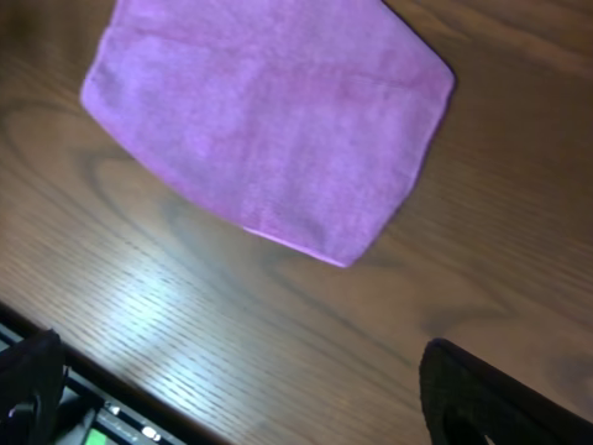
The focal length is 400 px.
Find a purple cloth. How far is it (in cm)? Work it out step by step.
Pixel: (269, 99)
Edge pixels: (108, 29), (420, 160)
Span in the image = √((420 - 108)² + (160 - 29)²) = 338 px
Actual span ≈ 29.9 cm
Depth = focal length · actual span / span in the image = 400 · 29.9 / 338 = 35.4 cm
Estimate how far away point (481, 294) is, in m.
0.300
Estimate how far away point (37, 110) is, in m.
0.389
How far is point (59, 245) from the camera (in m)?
0.378
